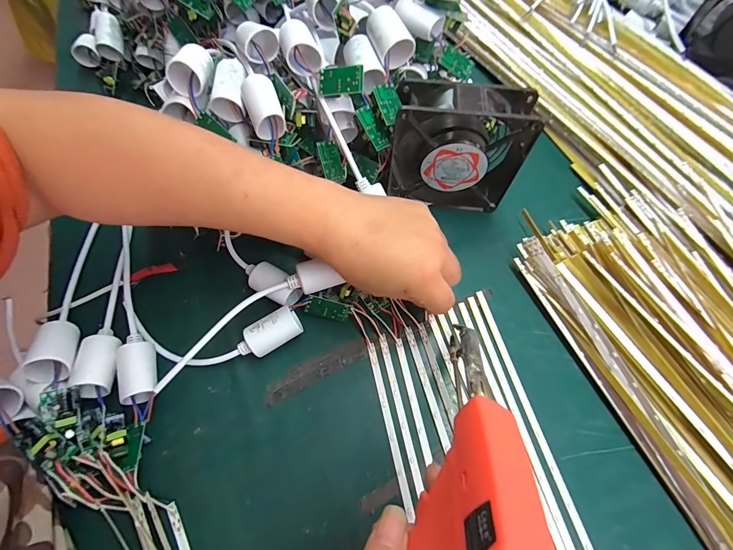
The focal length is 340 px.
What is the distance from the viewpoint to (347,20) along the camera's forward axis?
0.919 feet

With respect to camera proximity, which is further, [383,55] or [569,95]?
[569,95]

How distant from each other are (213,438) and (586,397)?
311mm

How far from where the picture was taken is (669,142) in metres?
0.374

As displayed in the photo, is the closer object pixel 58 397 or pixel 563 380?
pixel 58 397

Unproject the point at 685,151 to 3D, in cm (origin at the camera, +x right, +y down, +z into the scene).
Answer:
(34.3, -13.2, 36.8)

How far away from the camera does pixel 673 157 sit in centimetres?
36.8

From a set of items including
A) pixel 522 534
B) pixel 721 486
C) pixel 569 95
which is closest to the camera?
pixel 522 534

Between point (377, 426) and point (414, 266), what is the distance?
0.445ft

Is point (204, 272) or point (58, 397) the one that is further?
point (204, 272)

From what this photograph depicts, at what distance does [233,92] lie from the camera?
0.285m

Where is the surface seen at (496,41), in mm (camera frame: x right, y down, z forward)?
(184, -331, 486)

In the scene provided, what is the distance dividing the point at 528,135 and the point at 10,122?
36.0 cm

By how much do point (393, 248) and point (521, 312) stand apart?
164mm

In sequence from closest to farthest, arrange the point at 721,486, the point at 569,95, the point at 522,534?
the point at 522,534 → the point at 721,486 → the point at 569,95

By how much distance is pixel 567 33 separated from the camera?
0.455 m

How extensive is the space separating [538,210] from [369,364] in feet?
0.823

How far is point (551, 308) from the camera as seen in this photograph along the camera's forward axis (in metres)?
0.320

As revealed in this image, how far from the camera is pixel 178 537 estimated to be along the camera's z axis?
0.240 metres

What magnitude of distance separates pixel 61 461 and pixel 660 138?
0.622m

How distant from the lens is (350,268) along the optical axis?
0.242 meters

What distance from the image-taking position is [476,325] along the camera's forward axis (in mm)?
317

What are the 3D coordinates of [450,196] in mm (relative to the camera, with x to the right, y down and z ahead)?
(92, -86, 374)
